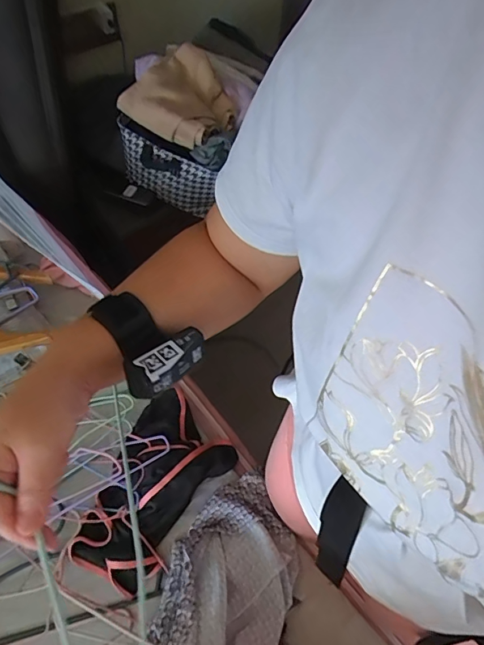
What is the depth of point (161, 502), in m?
0.712
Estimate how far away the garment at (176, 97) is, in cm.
100.5
